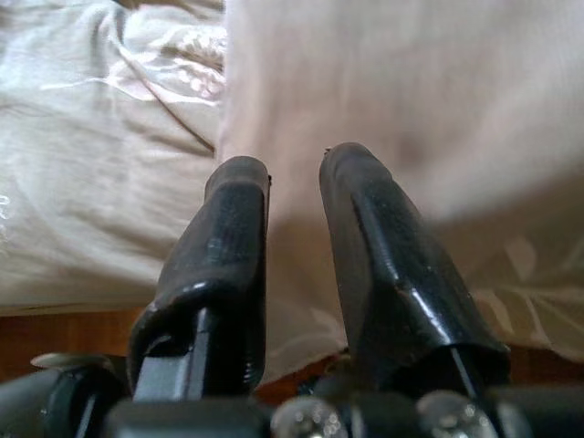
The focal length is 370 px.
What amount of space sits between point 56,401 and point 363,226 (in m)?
0.06

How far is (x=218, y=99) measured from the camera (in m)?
0.27

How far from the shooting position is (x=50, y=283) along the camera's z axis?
32.1 cm

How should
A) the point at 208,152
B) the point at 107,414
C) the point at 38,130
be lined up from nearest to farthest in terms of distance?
the point at 107,414 → the point at 208,152 → the point at 38,130

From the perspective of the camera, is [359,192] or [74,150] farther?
[74,150]

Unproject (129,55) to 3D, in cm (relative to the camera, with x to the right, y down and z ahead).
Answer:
(-13.5, -13.8, 31.2)

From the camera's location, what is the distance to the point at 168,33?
304mm

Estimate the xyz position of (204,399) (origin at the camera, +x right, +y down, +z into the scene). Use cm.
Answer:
(-1.3, 2.8, 5.7)

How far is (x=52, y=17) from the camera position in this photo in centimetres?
34.6

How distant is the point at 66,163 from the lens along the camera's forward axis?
31.2 centimetres

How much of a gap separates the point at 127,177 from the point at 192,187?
6.1 cm

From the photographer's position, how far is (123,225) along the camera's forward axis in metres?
0.29

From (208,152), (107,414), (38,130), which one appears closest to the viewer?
(107,414)

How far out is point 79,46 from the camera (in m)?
0.33

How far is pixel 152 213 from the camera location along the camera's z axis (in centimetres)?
28.6

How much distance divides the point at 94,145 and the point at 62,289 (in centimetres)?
13.0

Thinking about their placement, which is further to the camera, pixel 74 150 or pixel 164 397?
pixel 74 150

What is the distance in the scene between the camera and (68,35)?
1.106ft

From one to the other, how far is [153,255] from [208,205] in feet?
0.79

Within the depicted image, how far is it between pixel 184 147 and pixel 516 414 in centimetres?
26.8

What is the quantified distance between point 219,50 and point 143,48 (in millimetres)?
76

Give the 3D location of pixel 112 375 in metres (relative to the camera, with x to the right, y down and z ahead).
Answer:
(-0.034, 0.031, 0.072)

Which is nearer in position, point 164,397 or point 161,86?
point 164,397
